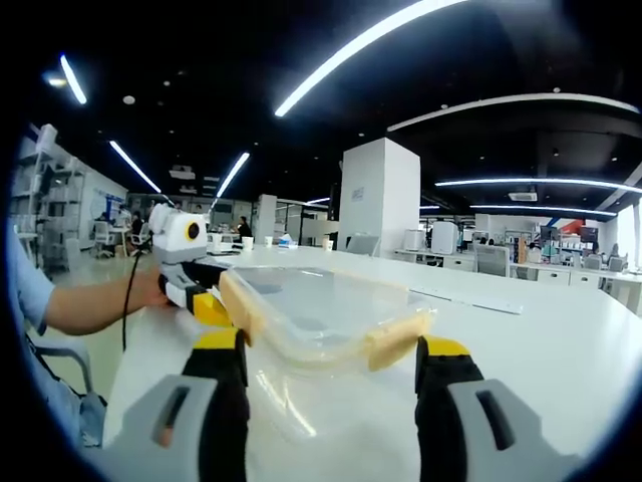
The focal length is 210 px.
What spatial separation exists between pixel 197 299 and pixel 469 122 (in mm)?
3642

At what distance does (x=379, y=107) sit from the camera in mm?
2605

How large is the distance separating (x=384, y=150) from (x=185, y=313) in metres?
3.44

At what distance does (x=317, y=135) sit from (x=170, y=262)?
384.5cm

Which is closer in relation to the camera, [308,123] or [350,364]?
[350,364]

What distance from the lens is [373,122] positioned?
2983 mm

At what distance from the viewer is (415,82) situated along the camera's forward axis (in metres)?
1.95

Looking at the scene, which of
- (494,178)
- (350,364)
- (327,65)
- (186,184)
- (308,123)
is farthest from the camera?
(186,184)

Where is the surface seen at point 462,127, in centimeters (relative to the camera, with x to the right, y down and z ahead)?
(206.5, -185.5, 250.6)

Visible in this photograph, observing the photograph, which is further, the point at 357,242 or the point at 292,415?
the point at 357,242

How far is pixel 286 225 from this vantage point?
18.475 ft

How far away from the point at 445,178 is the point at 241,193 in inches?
222.16

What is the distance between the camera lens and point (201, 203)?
18.056ft

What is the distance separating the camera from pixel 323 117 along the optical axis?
2.98m

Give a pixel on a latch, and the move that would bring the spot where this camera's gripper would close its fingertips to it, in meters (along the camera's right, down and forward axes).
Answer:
(396, 341), offset (0.022, -0.004, -0.029)

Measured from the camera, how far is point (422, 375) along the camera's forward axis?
7.3 cm

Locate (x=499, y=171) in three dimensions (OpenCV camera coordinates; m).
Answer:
(3.679, -1.607, 3.395)

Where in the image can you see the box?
(321,319)

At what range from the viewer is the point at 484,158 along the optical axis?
3.15 meters
